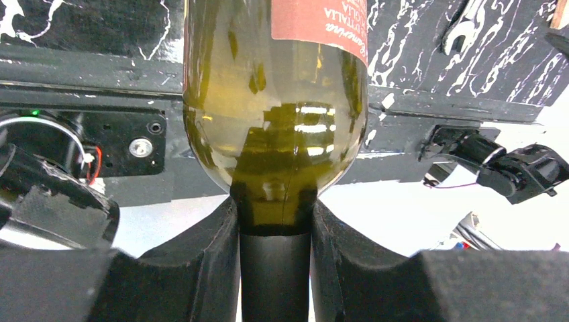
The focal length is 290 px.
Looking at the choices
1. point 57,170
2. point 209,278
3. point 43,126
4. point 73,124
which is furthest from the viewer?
point 73,124

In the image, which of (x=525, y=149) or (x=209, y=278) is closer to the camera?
(x=209, y=278)

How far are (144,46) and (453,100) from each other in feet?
1.457

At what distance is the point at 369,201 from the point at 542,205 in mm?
467

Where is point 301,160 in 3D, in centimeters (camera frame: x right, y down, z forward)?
(0.8, -0.1, 10.3)

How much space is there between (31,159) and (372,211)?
0.498 meters

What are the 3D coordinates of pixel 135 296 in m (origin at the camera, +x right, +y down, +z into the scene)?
(-0.022, 0.020, 0.043)

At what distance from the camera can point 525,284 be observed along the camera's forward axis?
3.1cm

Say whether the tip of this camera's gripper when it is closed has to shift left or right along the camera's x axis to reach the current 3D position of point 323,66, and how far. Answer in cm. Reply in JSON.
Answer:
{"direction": "right", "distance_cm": 1.8}

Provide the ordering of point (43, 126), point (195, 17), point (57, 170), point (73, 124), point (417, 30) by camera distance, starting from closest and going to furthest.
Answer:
point (195, 17) → point (57, 170) → point (43, 126) → point (73, 124) → point (417, 30)

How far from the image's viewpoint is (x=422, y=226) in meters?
0.675

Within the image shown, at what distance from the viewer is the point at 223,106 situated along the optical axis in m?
0.100

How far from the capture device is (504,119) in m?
0.559

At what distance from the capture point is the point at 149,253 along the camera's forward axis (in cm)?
7.2

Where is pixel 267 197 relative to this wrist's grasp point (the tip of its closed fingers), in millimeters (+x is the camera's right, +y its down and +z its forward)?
(-2, -5, -38)

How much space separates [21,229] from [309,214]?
14.0 centimetres

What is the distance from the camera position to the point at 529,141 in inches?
25.85

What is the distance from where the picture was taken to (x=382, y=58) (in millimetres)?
343

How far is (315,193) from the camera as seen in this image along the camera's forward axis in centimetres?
11.8

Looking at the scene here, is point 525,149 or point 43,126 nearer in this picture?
point 43,126

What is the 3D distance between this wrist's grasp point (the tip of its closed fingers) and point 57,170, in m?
0.123

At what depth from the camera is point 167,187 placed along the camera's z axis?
320mm

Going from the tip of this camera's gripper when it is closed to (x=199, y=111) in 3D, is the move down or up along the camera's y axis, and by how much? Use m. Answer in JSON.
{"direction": "up", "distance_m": 0.037}

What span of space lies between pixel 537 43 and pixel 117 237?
66.7cm

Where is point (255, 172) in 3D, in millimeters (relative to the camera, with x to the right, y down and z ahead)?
(-9, 3, 106)

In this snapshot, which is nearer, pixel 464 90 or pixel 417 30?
pixel 417 30
